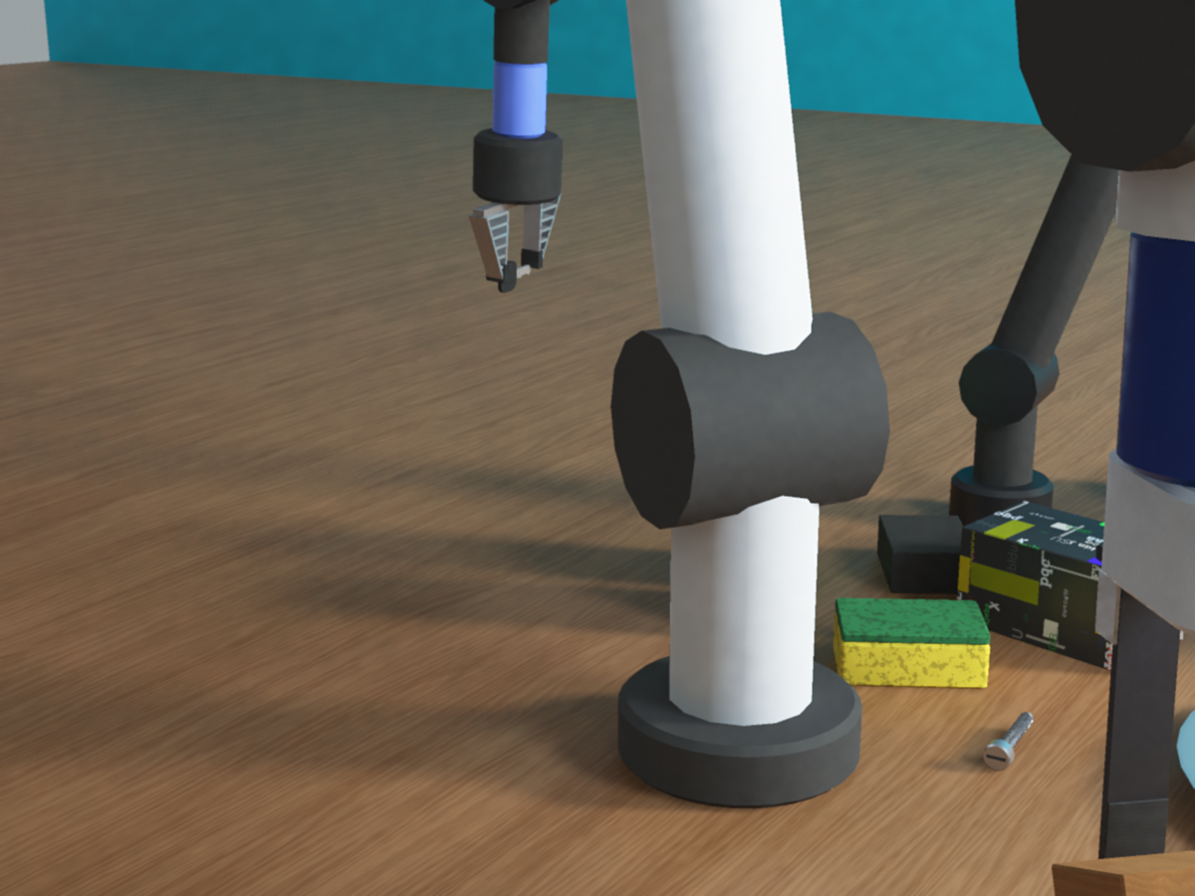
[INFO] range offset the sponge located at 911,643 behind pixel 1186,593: 456 mm.
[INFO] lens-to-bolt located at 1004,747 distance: 895 mm.
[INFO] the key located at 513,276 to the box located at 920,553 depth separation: 295 mm.
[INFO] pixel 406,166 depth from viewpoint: 3151 mm.
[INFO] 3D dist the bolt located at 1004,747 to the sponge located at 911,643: 109 mm.
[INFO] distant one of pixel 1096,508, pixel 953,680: Pixel 1096,508.
